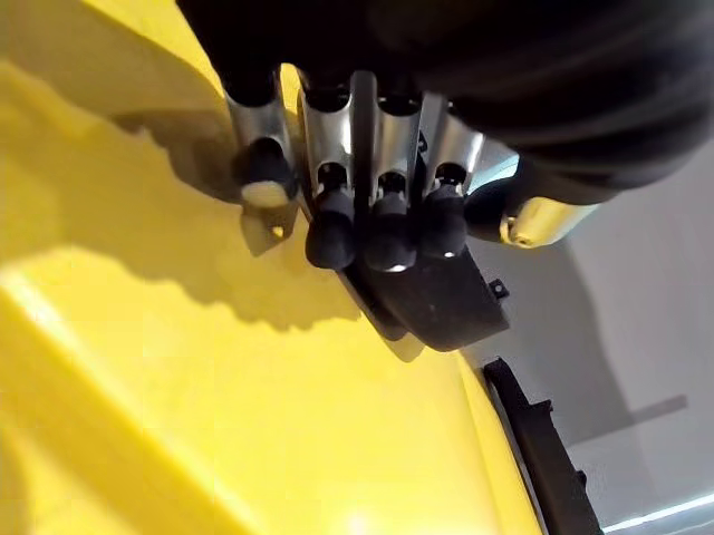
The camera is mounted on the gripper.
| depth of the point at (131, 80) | 8 cm. |
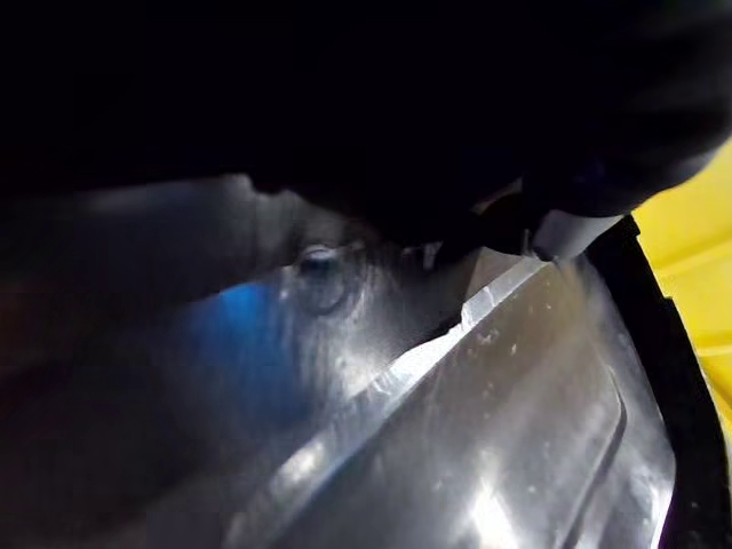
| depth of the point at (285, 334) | 7 cm. |
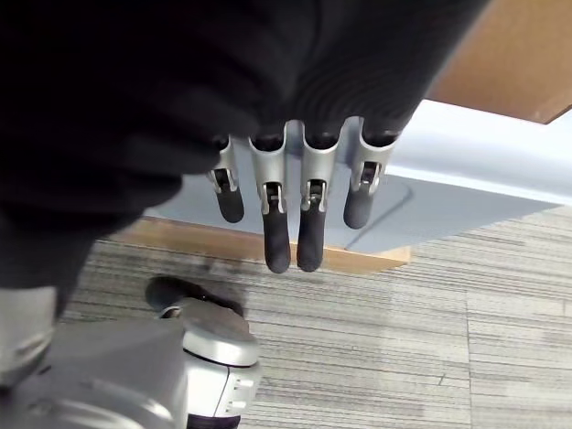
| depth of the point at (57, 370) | 13 cm. |
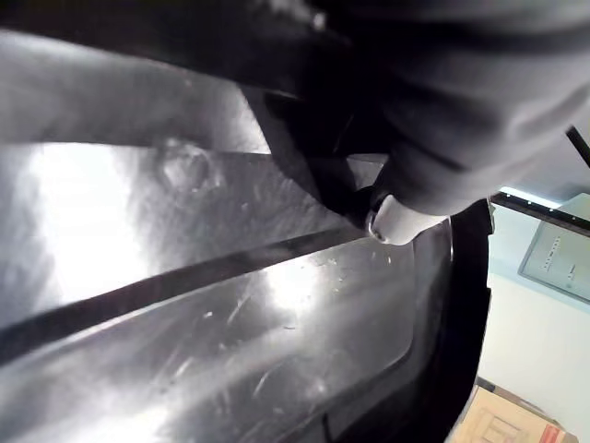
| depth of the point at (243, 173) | 8 cm. |
